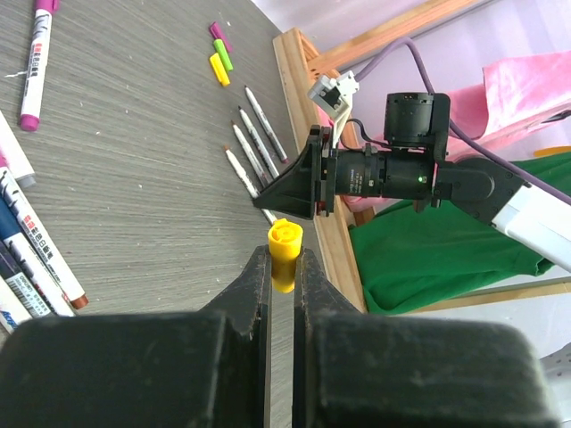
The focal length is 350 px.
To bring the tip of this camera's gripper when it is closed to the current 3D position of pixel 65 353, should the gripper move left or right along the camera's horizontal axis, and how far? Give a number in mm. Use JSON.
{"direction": "left", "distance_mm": 18}

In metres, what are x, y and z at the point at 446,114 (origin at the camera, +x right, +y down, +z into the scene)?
(0.170, -0.107, 0.368)

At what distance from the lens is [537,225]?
34.8 centimetres

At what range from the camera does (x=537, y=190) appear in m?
0.343

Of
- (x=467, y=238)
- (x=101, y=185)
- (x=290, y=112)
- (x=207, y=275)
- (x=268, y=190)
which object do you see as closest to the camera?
(x=101, y=185)

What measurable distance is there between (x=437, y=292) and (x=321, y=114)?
0.380 metres

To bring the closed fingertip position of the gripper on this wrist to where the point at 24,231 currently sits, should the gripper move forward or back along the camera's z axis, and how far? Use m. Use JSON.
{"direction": "forward", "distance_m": 0.064}

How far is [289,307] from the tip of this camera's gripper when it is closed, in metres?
0.333

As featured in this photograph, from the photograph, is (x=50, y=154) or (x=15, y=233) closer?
(x=15, y=233)

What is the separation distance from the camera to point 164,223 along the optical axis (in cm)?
32.0

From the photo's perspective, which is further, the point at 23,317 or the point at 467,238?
the point at 467,238

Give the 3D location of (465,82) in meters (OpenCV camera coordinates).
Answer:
(0.402, -0.298, 0.776)

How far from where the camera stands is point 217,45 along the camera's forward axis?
1.534 feet

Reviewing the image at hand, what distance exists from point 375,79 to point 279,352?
72.0 centimetres

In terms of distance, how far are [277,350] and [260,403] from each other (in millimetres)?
369

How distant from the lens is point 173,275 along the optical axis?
312 millimetres

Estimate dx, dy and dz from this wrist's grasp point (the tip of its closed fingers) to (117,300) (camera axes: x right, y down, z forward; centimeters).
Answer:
(-12.4, 4.7, 11.1)

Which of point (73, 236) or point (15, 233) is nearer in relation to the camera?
point (15, 233)

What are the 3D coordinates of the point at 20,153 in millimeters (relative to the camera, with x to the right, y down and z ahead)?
(-169, -39, 219)

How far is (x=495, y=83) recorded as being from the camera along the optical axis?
0.392 meters

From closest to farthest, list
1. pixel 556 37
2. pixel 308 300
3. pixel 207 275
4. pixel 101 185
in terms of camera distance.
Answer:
pixel 308 300 < pixel 101 185 < pixel 207 275 < pixel 556 37

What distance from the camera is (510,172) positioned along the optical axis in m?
0.347

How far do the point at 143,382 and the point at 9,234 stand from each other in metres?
0.229

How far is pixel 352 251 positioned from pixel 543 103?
325mm

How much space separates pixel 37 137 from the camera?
24.0 centimetres

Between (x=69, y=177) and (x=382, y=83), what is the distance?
2.591ft

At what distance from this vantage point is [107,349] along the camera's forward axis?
0.105ft
